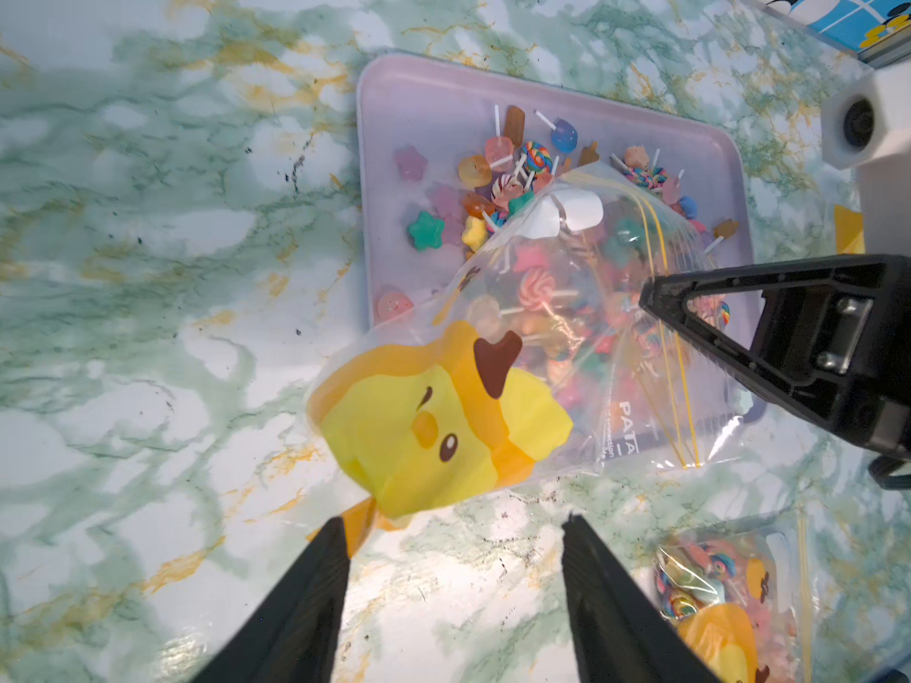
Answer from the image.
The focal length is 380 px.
Q: For the lilac plastic tray at column 417, row 94, what's the left/right correction for the gripper in centimetres? Roughly is fine. Answer in JSON. Use signs: + is right.
A: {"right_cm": -2}
Q: tell me up or down in the wrist image to point at the lilac plastic tray at column 417, row 94
Answer in JSON.
A: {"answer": "up"}
Q: How far ahead of the fingertips is the lilac plastic tray at column 417, row 94, measured along the gripper's pointing direction in centimetres? Roughly is fine. Answer in JSON.
A: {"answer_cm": 24}
